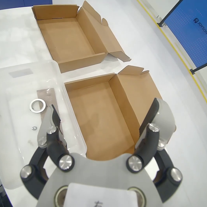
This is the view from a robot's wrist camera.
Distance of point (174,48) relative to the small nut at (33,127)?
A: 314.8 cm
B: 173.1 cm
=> A
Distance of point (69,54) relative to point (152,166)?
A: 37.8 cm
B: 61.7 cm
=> B
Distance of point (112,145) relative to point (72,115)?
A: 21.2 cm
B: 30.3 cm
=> A
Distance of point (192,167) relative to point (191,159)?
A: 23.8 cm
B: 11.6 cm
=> B
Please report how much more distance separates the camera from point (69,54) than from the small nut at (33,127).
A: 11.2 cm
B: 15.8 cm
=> A
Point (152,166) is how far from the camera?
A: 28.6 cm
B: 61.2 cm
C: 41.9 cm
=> C
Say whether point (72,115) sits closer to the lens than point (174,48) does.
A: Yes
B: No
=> A
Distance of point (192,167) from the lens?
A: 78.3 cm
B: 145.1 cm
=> B
